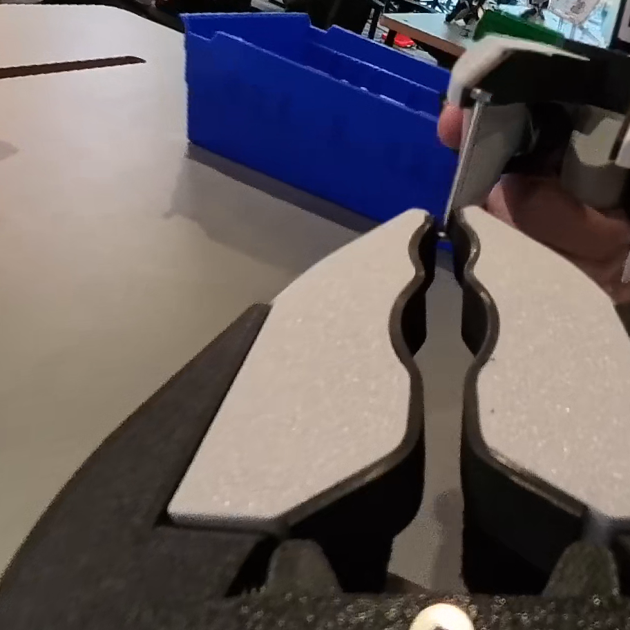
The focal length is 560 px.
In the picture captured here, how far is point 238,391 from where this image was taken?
0.09 m

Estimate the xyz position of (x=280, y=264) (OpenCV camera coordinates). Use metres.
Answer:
(-0.018, -0.036, 0.385)

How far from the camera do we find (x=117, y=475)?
0.08 metres

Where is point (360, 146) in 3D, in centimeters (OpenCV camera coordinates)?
(3.8, -13.4, 42.8)

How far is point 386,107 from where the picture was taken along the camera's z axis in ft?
1.30

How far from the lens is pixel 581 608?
0.164 feet

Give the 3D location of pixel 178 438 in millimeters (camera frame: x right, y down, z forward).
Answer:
(-16, 15, 80)

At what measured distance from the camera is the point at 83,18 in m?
0.72

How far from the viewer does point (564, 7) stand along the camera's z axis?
6.987 ft

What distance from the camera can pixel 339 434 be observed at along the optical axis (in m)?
0.08

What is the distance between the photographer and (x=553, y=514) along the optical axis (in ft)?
0.21

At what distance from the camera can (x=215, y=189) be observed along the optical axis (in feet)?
1.47
